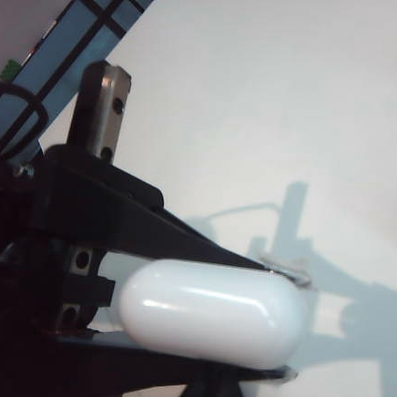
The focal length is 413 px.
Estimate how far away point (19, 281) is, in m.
0.137
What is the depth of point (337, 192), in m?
0.297
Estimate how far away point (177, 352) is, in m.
0.096
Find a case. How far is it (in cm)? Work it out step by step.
Location: (210, 314)
Opposite edges: (205, 359), (221, 266)
Size in the image = √((221 - 205)² + (359 - 266)²) = 94 px
Physical size ≈ 2.2 cm
Distance from the camera = focal length · physical size / size in the image = 413 · 2.2 / 94 = 9.7 cm
